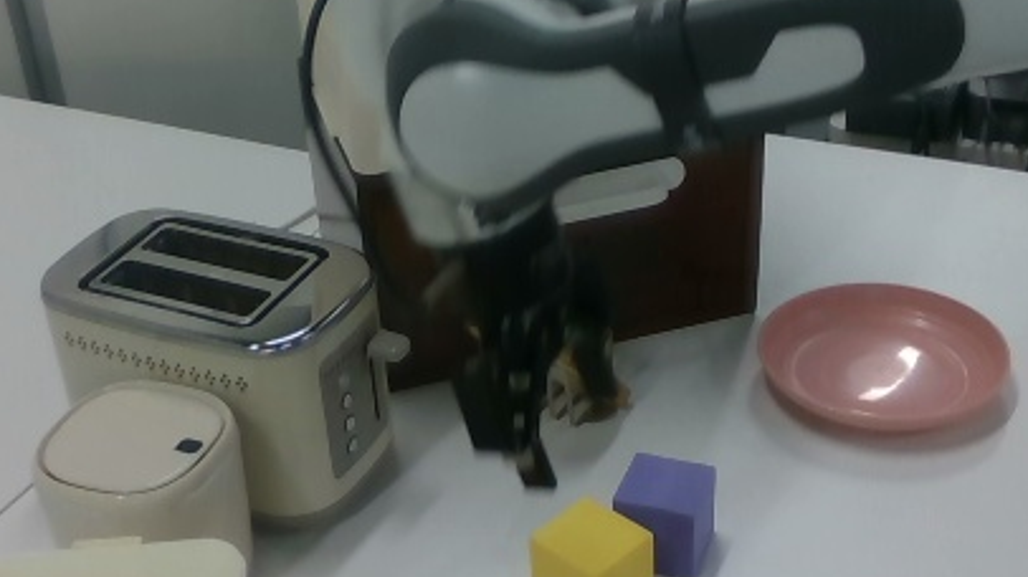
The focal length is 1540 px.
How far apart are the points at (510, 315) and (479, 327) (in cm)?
2.2
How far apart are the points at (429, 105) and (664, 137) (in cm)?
10.6
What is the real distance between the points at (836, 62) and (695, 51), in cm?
5.7
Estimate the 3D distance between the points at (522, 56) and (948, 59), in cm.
17.6
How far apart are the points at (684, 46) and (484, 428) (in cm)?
31.5
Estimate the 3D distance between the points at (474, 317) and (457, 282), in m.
0.024
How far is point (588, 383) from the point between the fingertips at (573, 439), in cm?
4.5
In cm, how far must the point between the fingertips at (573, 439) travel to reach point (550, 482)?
4.9
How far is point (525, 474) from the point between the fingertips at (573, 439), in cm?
5.8
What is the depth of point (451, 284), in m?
0.880
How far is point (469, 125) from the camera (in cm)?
68.7
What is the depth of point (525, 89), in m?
0.675
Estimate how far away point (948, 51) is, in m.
0.622
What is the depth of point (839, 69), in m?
0.627
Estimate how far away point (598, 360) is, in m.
0.966
